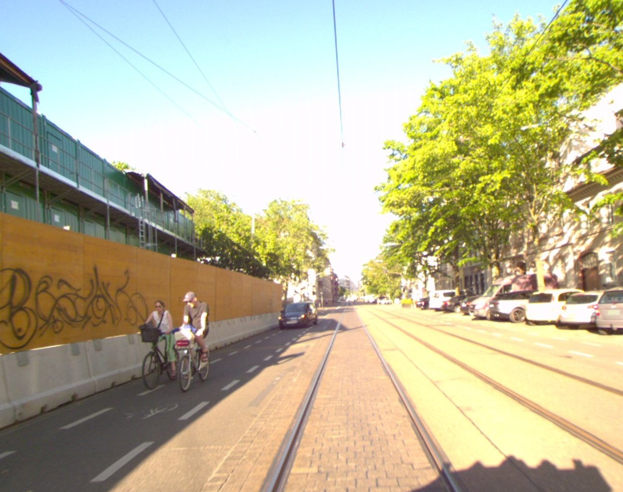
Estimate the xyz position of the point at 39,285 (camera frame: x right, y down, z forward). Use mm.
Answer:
(-4271, 682, 7490)

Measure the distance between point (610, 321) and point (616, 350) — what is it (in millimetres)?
2034

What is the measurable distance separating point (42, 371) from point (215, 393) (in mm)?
2781

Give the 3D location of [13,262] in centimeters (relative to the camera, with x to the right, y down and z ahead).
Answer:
(-431, 30, 698)

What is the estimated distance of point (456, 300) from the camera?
36308mm

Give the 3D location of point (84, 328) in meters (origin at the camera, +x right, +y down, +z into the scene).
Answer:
(-4.20, 1.60, 8.64)

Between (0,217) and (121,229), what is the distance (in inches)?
429

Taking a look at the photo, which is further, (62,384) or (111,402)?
(111,402)

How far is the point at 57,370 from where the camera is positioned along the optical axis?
765 centimetres

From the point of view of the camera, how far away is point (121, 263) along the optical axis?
32.9 ft

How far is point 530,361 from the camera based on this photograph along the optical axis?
9.56 meters

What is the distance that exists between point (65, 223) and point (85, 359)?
11.9 meters

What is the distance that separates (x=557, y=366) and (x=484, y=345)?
425cm

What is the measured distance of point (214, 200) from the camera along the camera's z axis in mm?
80908

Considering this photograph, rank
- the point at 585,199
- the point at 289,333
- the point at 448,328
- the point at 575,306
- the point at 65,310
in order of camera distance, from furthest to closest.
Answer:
the point at 585,199
the point at 289,333
the point at 448,328
the point at 575,306
the point at 65,310

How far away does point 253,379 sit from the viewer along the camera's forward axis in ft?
31.7

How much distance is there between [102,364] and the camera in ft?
29.4

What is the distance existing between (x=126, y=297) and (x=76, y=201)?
419 inches

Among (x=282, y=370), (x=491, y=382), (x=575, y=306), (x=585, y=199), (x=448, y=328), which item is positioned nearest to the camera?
(x=491, y=382)

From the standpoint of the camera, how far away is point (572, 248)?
86.0 ft

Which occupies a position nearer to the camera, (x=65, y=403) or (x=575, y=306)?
(x=65, y=403)

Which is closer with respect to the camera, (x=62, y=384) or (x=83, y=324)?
(x=62, y=384)

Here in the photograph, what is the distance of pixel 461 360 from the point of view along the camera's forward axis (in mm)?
10193
